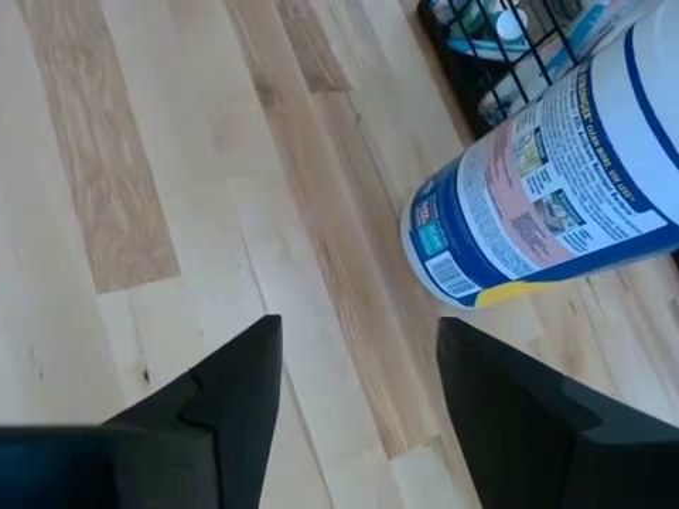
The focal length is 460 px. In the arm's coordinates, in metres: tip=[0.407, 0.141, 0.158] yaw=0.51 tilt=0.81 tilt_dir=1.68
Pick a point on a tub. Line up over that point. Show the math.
Tub: pixel (572, 161)
Where the gripper would land: (222, 391)
Gap right in the image: about 0.128 m
Gap up in the image: about 0.095 m
Image right, in the arm's axes = (cos(yaw), sin(yaw)) = (cos(0.51), sin(0.51)) = (0.873, 0.488)
Image up, in the arm's axes = (-sin(yaw), cos(yaw)) = (-0.488, 0.873)
Move = gap right * image right + gap up * image up = 0.128 * (0.873, 0.488) + 0.095 * (-0.488, 0.873) = (0.065, 0.145) m
Target = tip + move = (0.407, 0.141) + (0.065, 0.145) = (0.472, 0.286) m
Length of the move = sqrt(0.065^2 + 0.145^2) = 0.159 m
Lined up already (within 0.02 m)? 0.159 >= 0.02, so no
